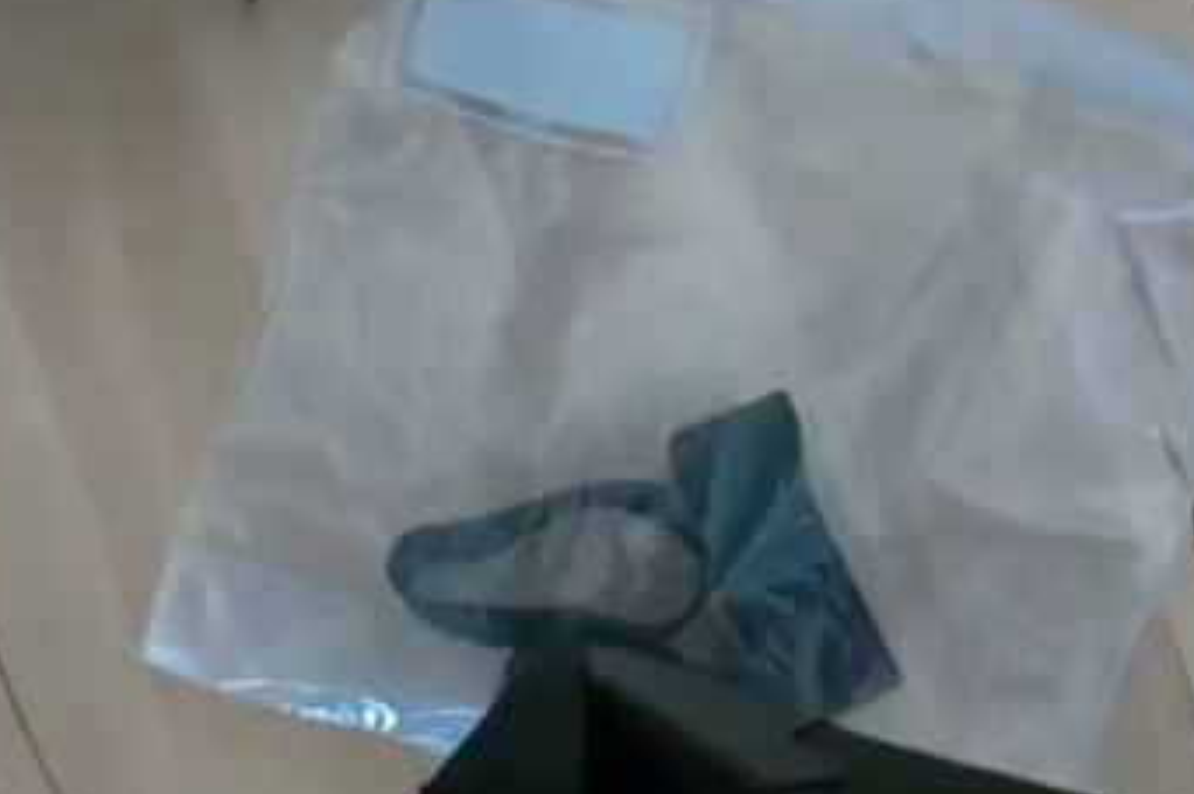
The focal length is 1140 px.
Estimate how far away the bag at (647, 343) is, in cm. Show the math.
Real size ≈ 16.9 cm
Endpoints: (288, 238), (1192, 503)
Size in the image = sqrt((1192 - 288)^2 + (503 - 238)^2) = 942 px
Depth = focal length * real size / size in the image = 1140 * 16.9 / 942 = 20.5 cm
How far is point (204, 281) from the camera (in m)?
0.203
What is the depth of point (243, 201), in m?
0.203
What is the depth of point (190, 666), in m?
0.204
